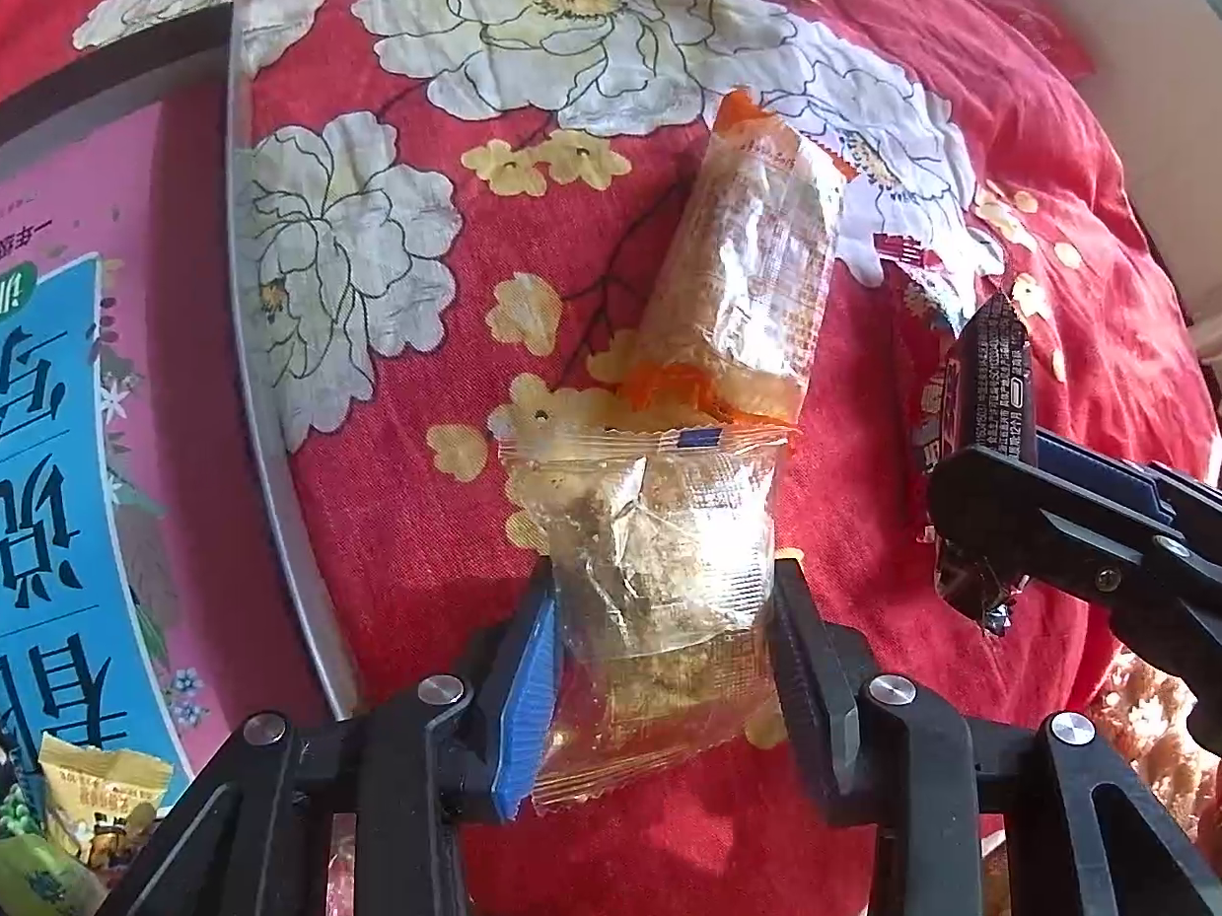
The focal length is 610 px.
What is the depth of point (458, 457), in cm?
14.6
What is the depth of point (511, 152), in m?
0.174
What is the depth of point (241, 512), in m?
0.124
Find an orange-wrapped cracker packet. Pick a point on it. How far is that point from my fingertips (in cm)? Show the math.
Where the fingertips would meet: pixel (672, 575), depth ≈ 13.1 cm
Orange-wrapped cracker packet: pixel (749, 274), depth ≈ 15.7 cm
Ahead = object depth - fingertip depth = 15.7 - 13.1 = 2.6 cm
Right of the fingertips ≈ 2.0 cm
Down from the fingertips ≈ -7.2 cm
Distance = √(ahead² + right² + down²) = √(2.6² + 2.0² + (-7.2)²) = 7.9 cm
